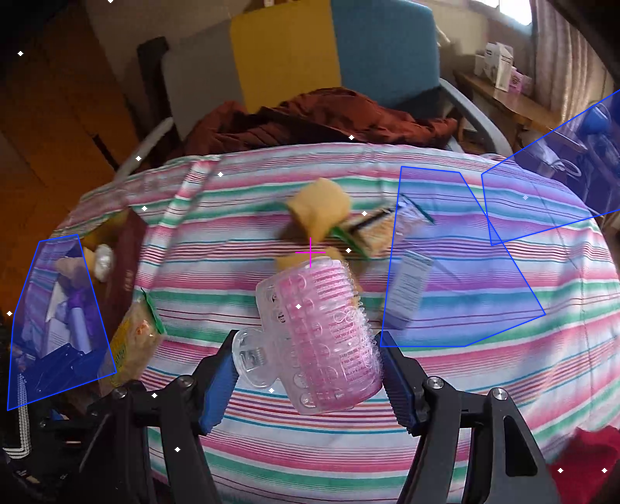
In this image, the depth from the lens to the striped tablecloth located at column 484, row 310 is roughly 21 centimetres.
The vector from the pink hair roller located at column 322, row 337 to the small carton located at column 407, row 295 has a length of 14 centimetres.
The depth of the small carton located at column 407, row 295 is 20 centimetres.
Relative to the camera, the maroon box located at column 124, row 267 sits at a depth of 27 centimetres.
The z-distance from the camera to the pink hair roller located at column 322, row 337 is 9 centimetres.
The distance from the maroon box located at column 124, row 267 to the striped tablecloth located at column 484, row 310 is 47 centimetres.
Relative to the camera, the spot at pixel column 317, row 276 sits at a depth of 10 centimetres.
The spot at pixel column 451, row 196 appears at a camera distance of 29 centimetres.
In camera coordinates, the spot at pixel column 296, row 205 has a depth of 27 centimetres.
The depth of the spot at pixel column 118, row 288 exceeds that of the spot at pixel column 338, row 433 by 8 centimetres.
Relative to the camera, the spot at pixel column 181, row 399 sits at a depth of 6 centimetres.
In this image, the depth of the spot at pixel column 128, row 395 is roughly 6 centimetres.
